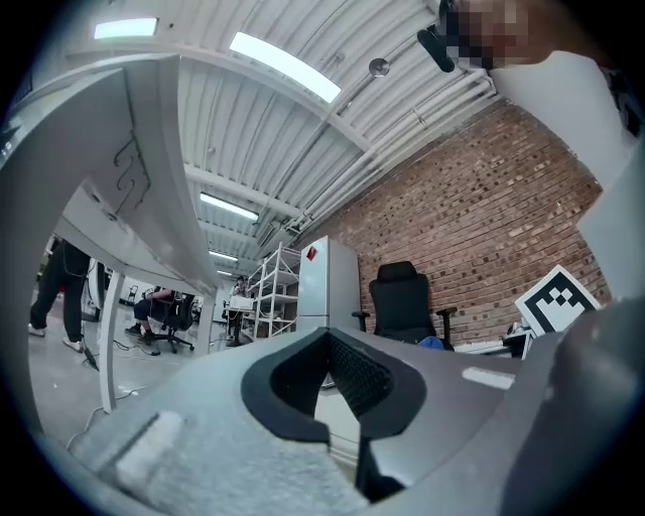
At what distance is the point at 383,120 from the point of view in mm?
1577

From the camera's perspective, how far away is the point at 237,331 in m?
2.628

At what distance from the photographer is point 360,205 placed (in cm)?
225.6

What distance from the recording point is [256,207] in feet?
10.268

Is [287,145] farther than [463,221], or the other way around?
[287,145]

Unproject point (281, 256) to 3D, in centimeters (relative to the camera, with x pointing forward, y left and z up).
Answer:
(291.9, 85.5, -6.1)

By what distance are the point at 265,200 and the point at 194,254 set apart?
9.503ft

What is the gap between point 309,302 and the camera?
152.2 cm

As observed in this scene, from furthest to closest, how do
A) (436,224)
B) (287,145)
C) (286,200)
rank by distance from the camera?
(286,200) > (287,145) > (436,224)

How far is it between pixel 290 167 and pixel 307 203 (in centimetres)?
92.4

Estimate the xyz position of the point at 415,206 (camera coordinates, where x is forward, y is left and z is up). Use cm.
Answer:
(149.2, -99.0, 51.9)

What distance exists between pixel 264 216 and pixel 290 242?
923mm

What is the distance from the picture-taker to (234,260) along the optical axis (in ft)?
15.728

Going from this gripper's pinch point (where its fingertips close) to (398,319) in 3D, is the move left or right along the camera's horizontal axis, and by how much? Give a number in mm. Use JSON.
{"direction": "right", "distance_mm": 557}

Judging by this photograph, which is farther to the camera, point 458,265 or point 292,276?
point 292,276

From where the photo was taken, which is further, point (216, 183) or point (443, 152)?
point (216, 183)

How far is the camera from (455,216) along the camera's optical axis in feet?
3.695

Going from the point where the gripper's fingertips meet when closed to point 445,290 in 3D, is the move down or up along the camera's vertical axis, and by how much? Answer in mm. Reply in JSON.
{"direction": "down", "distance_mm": 260}

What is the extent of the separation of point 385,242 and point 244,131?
8.094 ft

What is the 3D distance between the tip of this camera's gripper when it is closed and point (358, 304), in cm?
166.3

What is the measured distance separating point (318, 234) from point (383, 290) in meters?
2.013

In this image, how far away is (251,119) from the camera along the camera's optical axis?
153.8 centimetres

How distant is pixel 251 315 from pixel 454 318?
4016 millimetres

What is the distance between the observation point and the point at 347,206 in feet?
8.340

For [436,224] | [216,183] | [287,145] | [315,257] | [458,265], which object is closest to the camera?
[458,265]

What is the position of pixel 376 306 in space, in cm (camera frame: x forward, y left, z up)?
(120.3, -42.8, -45.0)

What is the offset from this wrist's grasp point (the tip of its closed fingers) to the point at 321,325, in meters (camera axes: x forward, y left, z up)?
(1.179, 0.038, -0.590)
